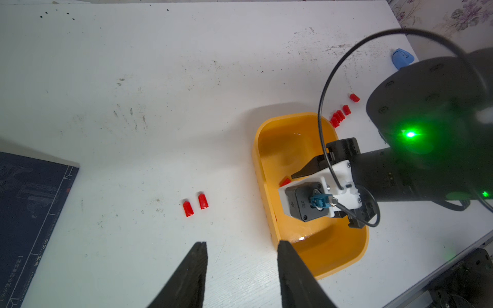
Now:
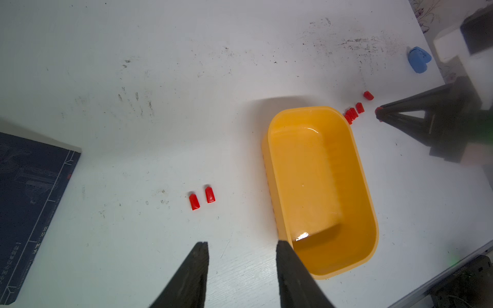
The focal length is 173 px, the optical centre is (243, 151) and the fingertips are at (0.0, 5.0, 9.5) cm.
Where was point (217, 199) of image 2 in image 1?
[210, 205]
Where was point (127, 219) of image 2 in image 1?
[123, 228]
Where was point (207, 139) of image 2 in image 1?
[199, 148]
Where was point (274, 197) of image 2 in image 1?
[265, 202]
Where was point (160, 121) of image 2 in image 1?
[154, 133]
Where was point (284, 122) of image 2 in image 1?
[272, 129]
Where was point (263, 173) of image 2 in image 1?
[254, 179]
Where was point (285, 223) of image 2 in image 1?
[275, 227]
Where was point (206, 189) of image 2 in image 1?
[199, 195]
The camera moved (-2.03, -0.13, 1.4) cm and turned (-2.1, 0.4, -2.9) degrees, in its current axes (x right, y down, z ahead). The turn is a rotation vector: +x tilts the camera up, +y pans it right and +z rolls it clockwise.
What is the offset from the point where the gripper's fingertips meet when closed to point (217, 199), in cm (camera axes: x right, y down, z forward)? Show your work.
Same point in image 1: (210, 205)
Lens distortion: small
Corrected for the turn = (210, 205) rotated by (2.1, -0.4, 2.9) degrees = (207, 196)
Disparity in x = 207 - 217 = -10 px
Pixels from centre = 207 - 243 = -36 px
Depth = (focal length * move right - pixels from centre * move ahead) / disparity = (173 * (-2.03) - (-36) * 1.4) / (-10) = (-351.19 - (-50.4)) / (-10) = -300.79 / (-10) = 30.1 cm
Right of the camera ~ -4.5 cm
Down from the camera ~ 7.7 cm
From the fingertips = (right, down, depth) - fingertips = (-4.5, 7.7, 30.1) - (0.0, 5.0, 9.5) = (-4.5, 2.7, 20.6) cm
Between the fingers? no
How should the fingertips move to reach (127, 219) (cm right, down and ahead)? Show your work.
Same point in image 1: (123, 228)
Lens distortion: small
Corrected for the turn = (123, 228) rotated by (2.1, -0.4, 2.9) degrees = (119, 215)
Disparity in x = 119 - 127 = -8 px, too small to triangulate
Depth ~ 26.0 cm
Right of the camera ~ -17.6 cm
Down from the camera ~ 9.5 cm
From the fingertips = (right, down, depth) - fingertips = (-17.6, 9.5, 26.0) - (0.0, 5.0, 9.5) = (-17.6, 4.5, 16.5) cm
Between the fingers? no
